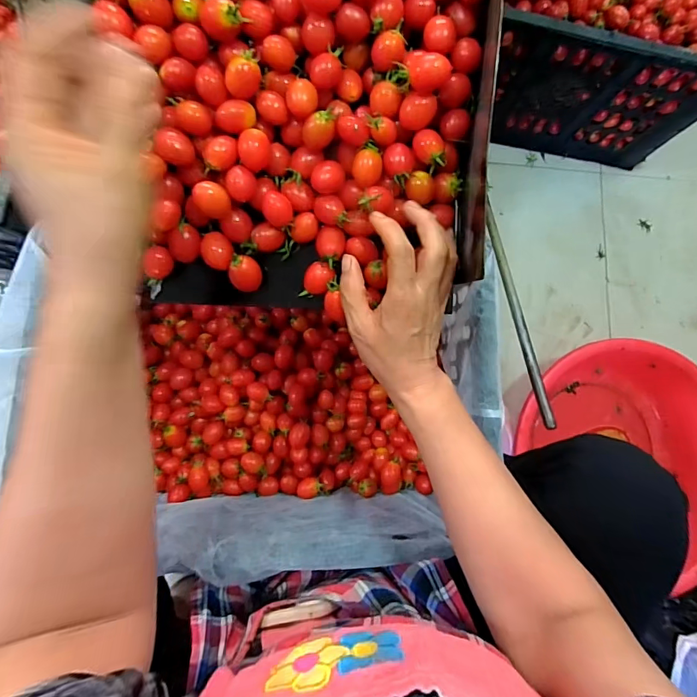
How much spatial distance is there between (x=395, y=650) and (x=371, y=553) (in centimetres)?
19.6

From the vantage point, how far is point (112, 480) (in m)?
0.26

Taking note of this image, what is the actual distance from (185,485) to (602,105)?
0.80 meters

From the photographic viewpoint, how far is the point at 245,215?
13.38 inches

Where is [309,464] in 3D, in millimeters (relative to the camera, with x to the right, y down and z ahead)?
(-46, 142, 582)

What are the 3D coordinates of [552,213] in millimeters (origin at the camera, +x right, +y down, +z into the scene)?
(367, -244, 712)

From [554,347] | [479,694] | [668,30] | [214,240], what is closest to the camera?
[479,694]

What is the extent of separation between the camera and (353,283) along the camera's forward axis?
0.33 metres

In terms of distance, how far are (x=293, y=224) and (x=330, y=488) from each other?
372 millimetres

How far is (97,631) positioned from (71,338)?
0.517 feet

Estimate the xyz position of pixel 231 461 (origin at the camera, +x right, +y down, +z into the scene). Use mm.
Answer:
(-144, 137, 587)

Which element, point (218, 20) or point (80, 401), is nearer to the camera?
point (80, 401)

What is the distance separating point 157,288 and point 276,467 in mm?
310

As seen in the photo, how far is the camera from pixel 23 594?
0.806 ft

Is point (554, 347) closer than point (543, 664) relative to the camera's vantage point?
No

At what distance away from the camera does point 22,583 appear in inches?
9.68

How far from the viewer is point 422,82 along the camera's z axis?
0.924ft

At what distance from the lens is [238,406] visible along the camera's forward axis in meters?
0.58

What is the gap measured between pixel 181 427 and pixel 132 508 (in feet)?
1.09

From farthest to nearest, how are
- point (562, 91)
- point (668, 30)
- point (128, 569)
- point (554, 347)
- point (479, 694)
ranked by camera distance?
point (554, 347) → point (562, 91) → point (668, 30) → point (128, 569) → point (479, 694)

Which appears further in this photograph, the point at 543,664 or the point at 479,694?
the point at 543,664

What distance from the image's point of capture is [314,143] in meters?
0.32

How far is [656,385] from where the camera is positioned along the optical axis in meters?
0.67
